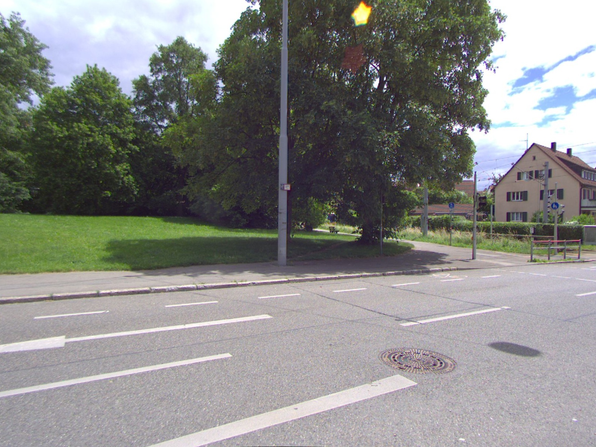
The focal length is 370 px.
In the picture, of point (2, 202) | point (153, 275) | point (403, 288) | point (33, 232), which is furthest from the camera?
point (2, 202)

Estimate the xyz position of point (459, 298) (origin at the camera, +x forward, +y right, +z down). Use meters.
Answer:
(7.80, 3.38, 1.51)

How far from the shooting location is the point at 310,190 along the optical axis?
14989mm

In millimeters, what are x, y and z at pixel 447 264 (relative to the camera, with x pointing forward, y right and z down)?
(13858, 5571, 1463)

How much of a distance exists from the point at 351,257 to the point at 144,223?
768 inches

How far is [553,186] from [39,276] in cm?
5895

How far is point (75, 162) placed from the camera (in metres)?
35.1

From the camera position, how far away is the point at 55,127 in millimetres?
32007

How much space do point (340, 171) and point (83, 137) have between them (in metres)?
28.0

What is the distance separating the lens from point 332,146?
1406 cm

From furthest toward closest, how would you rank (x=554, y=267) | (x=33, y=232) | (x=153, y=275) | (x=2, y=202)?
(x=2, y=202) → (x=33, y=232) → (x=554, y=267) → (x=153, y=275)

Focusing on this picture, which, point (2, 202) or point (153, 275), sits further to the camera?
point (2, 202)

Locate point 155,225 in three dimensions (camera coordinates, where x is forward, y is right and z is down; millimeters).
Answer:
(26959, -10620, 176)

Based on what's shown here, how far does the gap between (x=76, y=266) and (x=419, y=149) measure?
41.3 ft

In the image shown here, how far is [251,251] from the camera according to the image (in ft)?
49.0

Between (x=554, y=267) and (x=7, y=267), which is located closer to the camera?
(x=7, y=267)

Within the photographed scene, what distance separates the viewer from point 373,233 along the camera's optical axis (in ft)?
70.7

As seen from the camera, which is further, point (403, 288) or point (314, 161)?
point (314, 161)

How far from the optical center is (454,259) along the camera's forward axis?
15764 mm

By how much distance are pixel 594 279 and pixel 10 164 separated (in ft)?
161

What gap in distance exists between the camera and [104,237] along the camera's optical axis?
16.6 meters

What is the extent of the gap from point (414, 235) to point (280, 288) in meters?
25.1

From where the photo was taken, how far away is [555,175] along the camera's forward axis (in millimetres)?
50321
